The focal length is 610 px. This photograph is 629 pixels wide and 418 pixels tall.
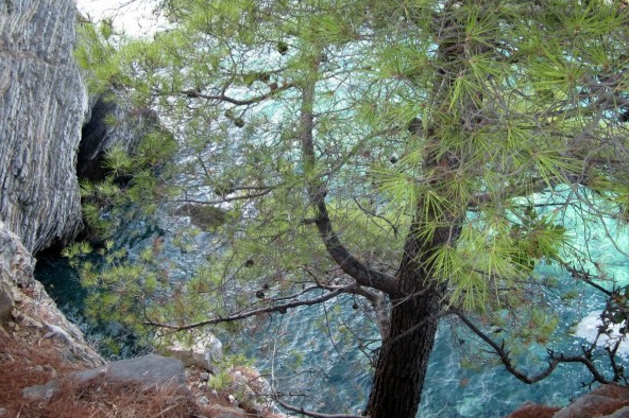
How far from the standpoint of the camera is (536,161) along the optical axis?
1560 millimetres

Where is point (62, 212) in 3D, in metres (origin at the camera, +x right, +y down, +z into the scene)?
(-3.30, 0.05, 8.02)

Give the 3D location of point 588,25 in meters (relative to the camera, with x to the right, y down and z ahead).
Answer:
(0.72, -0.48, 1.56)

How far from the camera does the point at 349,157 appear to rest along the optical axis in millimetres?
2512

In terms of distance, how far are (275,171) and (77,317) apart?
184 inches

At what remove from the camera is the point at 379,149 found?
2425mm

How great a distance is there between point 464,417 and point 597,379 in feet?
6.50

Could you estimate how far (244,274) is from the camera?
12.2 ft

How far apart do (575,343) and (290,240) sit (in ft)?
11.8

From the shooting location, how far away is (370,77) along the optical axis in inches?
81.0

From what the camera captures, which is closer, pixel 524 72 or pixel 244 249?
pixel 524 72

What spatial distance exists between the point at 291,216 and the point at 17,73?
542 centimetres

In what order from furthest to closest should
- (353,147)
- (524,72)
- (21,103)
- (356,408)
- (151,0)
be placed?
(21,103) → (356,408) → (151,0) → (353,147) → (524,72)

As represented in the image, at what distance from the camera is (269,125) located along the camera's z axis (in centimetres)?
335

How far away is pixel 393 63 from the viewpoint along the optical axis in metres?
1.77

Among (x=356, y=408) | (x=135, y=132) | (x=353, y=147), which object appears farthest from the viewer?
(x=356, y=408)

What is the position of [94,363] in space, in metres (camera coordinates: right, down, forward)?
(-1.11, 0.78, 3.10)

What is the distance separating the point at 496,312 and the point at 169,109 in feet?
7.28

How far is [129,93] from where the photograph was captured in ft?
11.1

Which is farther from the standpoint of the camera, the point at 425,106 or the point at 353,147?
the point at 353,147

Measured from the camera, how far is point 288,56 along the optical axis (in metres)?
3.16

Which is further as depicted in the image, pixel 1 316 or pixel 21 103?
pixel 21 103

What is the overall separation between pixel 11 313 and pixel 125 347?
3.52 meters
